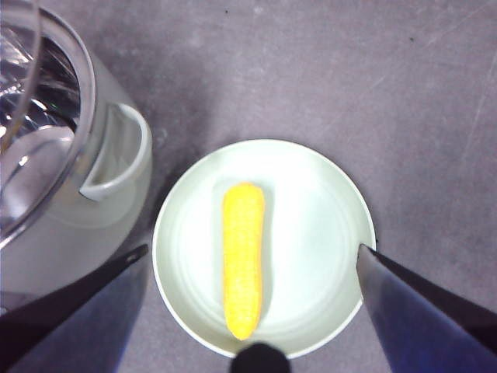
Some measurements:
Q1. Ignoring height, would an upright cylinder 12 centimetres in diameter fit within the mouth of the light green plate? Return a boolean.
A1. True

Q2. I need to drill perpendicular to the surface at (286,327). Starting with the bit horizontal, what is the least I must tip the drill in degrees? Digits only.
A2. 68

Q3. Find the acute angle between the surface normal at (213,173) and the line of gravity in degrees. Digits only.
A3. 39

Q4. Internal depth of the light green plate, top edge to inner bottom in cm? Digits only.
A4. 2

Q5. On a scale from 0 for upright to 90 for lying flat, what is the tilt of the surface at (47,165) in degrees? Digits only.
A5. 89

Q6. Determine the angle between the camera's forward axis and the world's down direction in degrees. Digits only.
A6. 20

